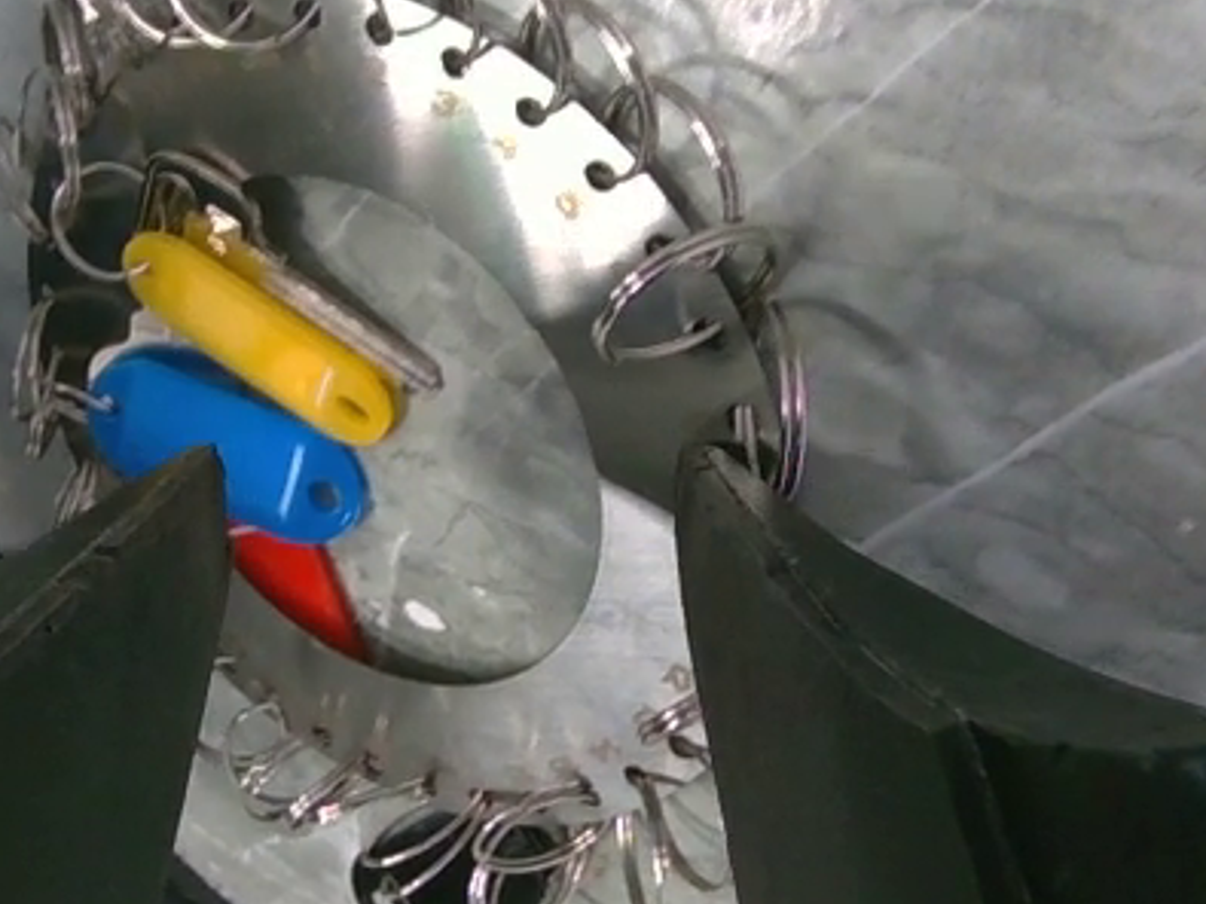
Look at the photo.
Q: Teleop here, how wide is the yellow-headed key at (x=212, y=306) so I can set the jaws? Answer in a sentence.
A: It measures about 0.012 metres.
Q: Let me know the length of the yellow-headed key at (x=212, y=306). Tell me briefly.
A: 0.050 metres, roughly.
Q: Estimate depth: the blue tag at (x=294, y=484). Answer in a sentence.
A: The blue tag at (x=294, y=484) sits about 0.188 metres away.
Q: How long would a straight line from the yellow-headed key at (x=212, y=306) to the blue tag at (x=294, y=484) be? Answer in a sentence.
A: That's roughly 0.031 metres.
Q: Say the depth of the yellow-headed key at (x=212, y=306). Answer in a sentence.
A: The yellow-headed key at (x=212, y=306) sits about 0.179 metres away.
